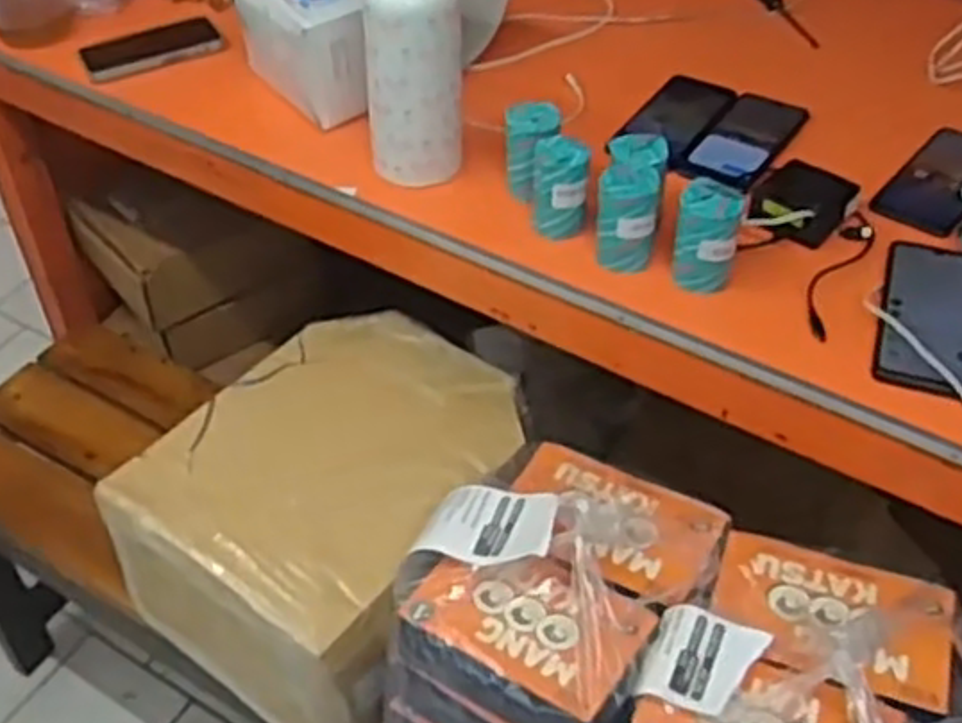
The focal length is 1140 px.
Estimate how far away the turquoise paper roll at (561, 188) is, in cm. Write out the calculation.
Endpoints: (565, 136), (558, 241)
Real size: about 9.4 cm
Size in the image = sqrt((565 - 558)^2 + (241 - 136)^2) = 105 px
Depth = focal length * real size / size in the image = 1140 * 9.4 / 105 = 102.1 cm
